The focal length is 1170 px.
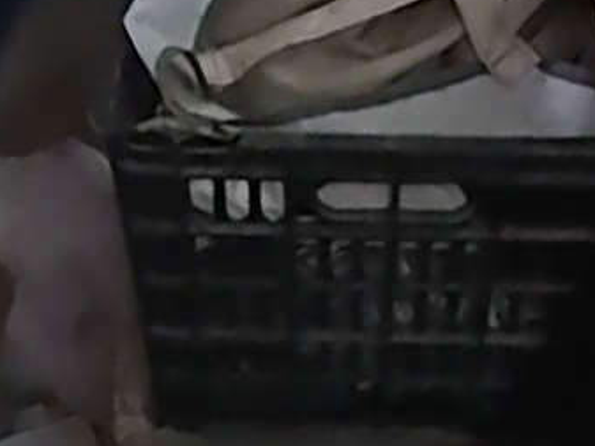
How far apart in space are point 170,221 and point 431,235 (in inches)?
6.07

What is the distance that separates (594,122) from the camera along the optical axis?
2.197 ft

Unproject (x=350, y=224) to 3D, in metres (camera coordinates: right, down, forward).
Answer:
(0.032, 0.001, 0.695)

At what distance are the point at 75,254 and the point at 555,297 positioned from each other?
2.247 ft

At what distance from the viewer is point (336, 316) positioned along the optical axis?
29.40 inches

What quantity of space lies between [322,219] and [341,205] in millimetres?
17

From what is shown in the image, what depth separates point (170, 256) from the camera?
70.7 cm

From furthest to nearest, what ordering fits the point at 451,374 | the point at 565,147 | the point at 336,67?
the point at 451,374 > the point at 336,67 > the point at 565,147

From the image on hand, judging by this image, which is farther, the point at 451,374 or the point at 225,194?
the point at 451,374

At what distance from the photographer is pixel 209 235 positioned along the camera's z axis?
699 mm

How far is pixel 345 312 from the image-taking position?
0.746 metres

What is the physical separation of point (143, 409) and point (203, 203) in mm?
214

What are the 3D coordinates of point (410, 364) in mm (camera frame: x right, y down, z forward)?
(76, 95, 790)

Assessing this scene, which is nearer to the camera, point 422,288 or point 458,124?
point 458,124

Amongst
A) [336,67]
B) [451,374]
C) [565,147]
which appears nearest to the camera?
[565,147]

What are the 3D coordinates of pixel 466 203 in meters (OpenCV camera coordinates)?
(0.099, -0.011, 0.676)

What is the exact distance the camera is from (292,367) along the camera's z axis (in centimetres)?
78.7

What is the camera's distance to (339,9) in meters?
0.721

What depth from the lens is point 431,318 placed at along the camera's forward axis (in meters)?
0.750

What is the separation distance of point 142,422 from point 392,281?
230 mm

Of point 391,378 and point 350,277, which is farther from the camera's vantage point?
point 391,378

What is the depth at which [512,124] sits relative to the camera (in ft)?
2.174

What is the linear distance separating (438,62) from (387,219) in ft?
0.340
